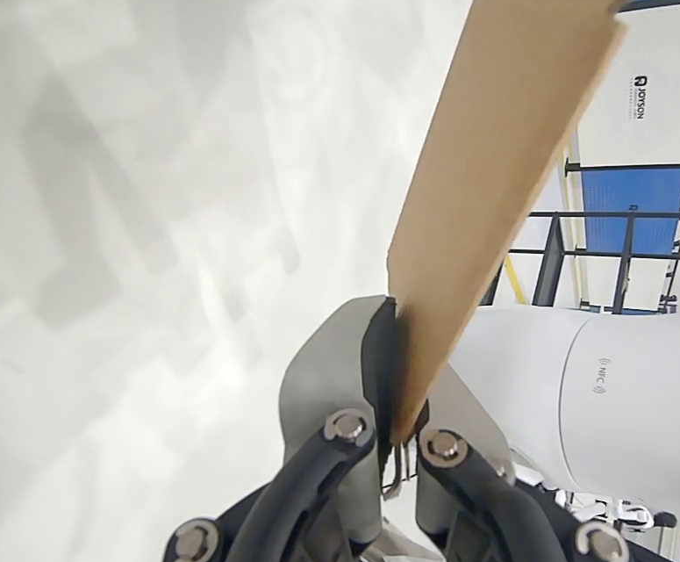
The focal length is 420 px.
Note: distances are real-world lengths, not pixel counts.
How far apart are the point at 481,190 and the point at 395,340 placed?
5.4 centimetres

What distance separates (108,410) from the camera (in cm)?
20.7

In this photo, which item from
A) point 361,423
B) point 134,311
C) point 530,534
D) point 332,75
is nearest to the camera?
point 530,534

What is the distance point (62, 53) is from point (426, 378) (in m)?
0.198

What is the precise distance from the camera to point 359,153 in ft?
1.217

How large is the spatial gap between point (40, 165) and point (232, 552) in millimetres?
180

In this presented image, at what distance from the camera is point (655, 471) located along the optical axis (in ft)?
1.092

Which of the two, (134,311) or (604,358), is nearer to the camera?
(134,311)

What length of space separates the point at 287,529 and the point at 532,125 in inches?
3.22

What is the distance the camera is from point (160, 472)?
0.228 metres

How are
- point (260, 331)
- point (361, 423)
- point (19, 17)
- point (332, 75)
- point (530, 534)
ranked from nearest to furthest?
point (530, 534), point (361, 423), point (19, 17), point (260, 331), point (332, 75)

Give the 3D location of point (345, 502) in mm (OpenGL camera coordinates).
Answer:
(1, -46, -83)

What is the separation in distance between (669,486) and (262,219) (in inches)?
16.50

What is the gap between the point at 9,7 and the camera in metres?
0.173

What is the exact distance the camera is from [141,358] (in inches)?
8.68

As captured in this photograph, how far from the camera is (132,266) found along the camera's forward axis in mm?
217

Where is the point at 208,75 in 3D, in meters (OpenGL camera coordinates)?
(-0.070, 0.109, -0.247)

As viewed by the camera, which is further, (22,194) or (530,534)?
(22,194)

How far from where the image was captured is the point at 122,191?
0.697 ft

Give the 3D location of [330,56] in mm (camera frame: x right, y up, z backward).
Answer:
(-6, 164, -329)

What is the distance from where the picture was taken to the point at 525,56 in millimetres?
80

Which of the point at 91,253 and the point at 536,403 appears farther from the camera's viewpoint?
the point at 536,403

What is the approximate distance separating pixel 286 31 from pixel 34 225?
196 millimetres
